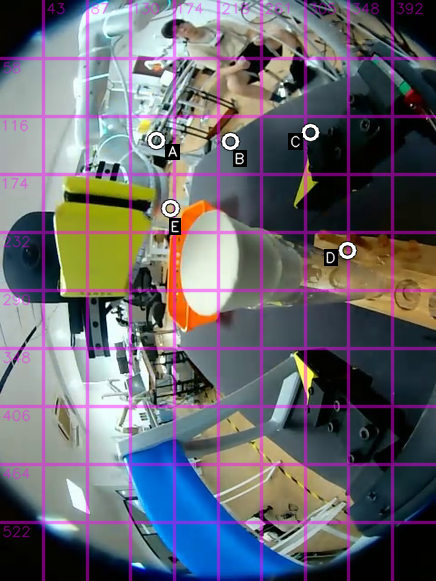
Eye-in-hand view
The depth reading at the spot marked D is 188 millimetres.
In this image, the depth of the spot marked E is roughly 3508 millimetres.
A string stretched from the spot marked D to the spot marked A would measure 2760 millimetres.
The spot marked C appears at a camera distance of 225 millimetres.
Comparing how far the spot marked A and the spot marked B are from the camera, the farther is the spot marked A.
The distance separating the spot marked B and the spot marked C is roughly 271 millimetres.
